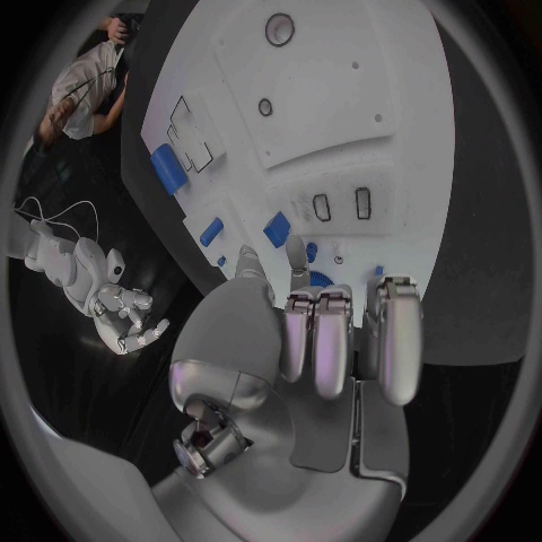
Tell me how far into the scene pixel (x=276, y=158) sits, measured from the camera. A rough figure will do.
It's about 122 millimeters away.
whats closer to the camera pixel (x=312, y=153) or pixel (x=209, y=192)
It's pixel (x=312, y=153).
At what distance from the camera does pixel (x=158, y=373) appear? A rough figure will do.
It's roughly 995 millimeters from the lens.
What is the depth value of pixel (x=182, y=168)? A rough figure will do.
192 millimeters.
what is distance between pixel (x=182, y=168) and pixel (x=276, y=158)
A rough figure will do.
Just about 164 millimeters.
what depth is pixel (x=315, y=121) at
A rough figure will do.
Roughly 88 millimeters from the viewpoint.
Say the depth of pixel (x=315, y=210). A rough figure will do.
Close to 138 millimeters.
Measure the straight-line distance from pixel (x=312, y=153) to pixel (x=209, y=192). A rough figure will do.
Best guess: 156 millimeters.
